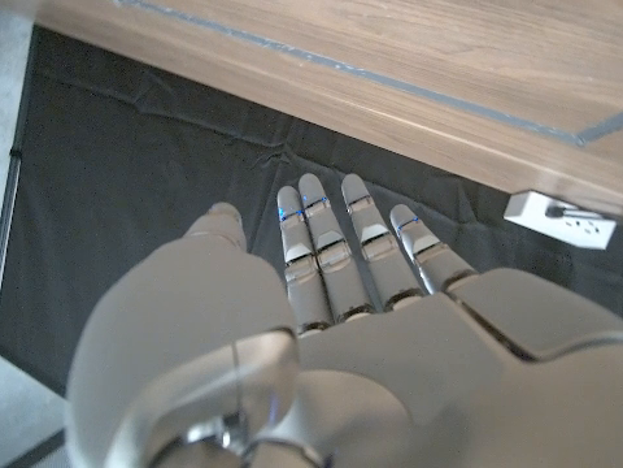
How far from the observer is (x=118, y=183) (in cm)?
75.6

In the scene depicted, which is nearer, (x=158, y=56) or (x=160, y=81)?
(x=158, y=56)

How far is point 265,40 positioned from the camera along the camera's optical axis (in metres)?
0.372

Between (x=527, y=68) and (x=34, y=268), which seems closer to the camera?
(x=527, y=68)

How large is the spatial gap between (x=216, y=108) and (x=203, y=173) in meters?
0.141

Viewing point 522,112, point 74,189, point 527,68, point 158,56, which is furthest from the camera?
point 74,189

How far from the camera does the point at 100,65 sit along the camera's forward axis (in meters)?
0.766

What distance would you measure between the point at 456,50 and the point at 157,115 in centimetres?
70.1

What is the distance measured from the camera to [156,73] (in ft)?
2.375

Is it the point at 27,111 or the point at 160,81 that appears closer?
the point at 160,81

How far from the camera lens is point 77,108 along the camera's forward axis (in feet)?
2.579

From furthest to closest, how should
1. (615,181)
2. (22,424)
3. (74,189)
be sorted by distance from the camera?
(22,424) > (74,189) > (615,181)

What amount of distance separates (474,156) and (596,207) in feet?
0.663

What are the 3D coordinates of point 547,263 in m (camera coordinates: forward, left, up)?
(0.529, -0.443, -0.051)

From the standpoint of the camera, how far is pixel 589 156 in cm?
31.4

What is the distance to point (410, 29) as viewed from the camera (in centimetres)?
24.5

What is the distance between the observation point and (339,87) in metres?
0.412

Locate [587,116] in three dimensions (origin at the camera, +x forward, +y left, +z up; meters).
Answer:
(0.256, -0.249, 0.097)

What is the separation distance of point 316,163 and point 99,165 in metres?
0.578

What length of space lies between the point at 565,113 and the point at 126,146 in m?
0.858

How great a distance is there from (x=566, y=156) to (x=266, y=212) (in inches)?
20.42

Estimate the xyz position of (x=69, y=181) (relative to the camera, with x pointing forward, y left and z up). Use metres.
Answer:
(0.797, 0.648, 0.128)

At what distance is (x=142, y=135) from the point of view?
736 mm
